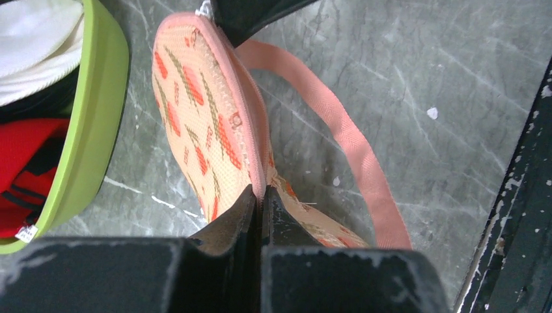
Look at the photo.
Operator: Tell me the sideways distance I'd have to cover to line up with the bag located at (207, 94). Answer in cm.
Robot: Left: 3.3 centimeters
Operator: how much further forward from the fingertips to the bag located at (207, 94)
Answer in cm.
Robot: 4.8 centimeters
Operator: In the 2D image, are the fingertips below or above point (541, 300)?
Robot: Above
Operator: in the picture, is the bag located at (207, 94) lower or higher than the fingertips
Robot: Higher
